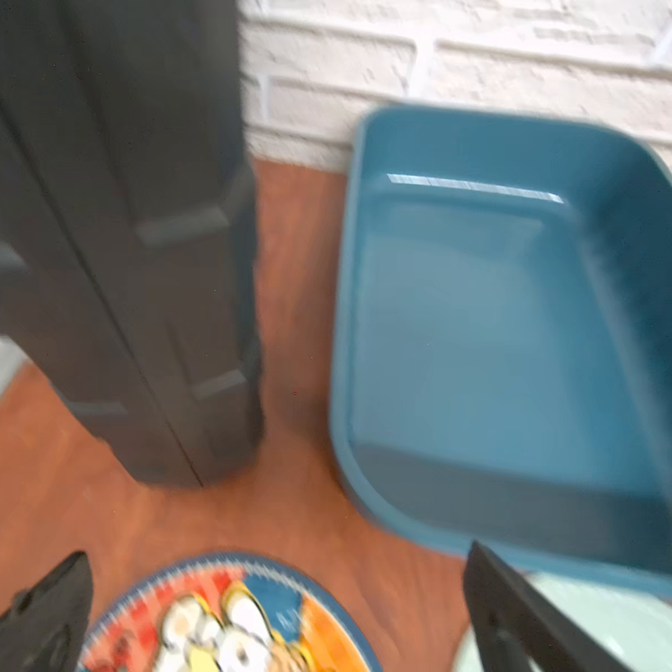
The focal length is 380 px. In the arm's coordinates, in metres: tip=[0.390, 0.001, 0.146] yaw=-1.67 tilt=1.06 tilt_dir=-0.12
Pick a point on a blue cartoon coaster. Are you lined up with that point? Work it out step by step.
Blue cartoon coaster: pixel (235, 629)
Going straight down, the gripper lands at: (271, 587)
Gap right in the image ≈ -0.018 m
Gap up in the image ≈ -0.018 m
Image right, in the arm's axes = (cos(yaw), sin(yaw)) = (cos(-1.67), sin(-1.67)) = (-0.099, -0.995)
Image up, in the arm's axes = (-sin(yaw), cos(yaw)) = (0.995, -0.099)
Move = gap right × image right + gap up × image up = -0.018 × (-0.099, -0.995) + (-0.018) × (0.995, -0.099) = (-0.016, 0.020) m
Goal = tip + move = (0.390, 0.001) + (-0.016, 0.020) = (0.374, 0.021) m
Distance to move = √((-0.016)² + 0.020²) = 0.026 m
Lined up (within 0.02 m)? 0.026 ≥ 0.02, so no
